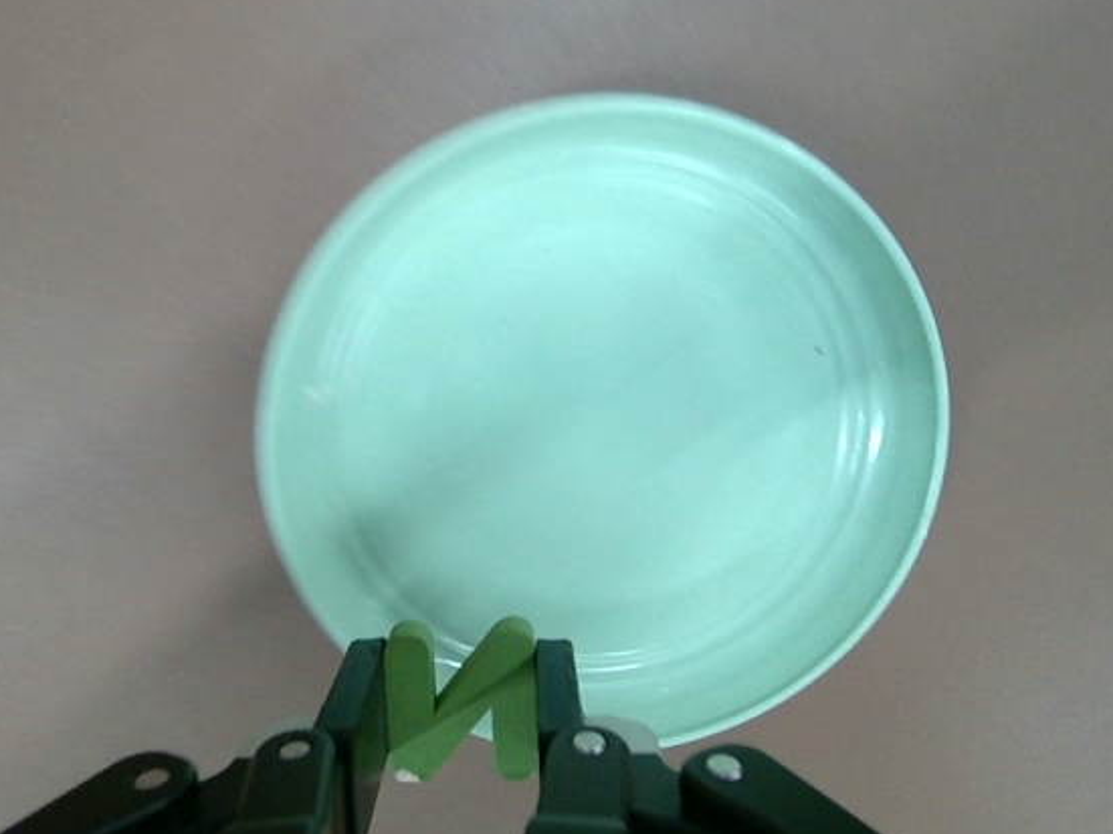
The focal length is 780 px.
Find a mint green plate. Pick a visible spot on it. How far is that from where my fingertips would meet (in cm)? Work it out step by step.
Where the fingertips would meet: pixel (460, 681), depth ≈ 16.4 cm
Mint green plate: pixel (602, 384), depth ≈ 24.5 cm
Forward = object depth - fingertip depth = 24.5 - 16.4 = 8.1 cm
Right of the fingertips ≈ 3.9 cm
Down from the fingertips ≈ -6.4 cm
Distance = √(forward² + right² + down²) = √(8.1² + 3.9² + (-6.4)²) = 11.0 cm
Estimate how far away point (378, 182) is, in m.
0.232
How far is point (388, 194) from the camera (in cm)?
20.7
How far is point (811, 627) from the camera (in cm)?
25.0
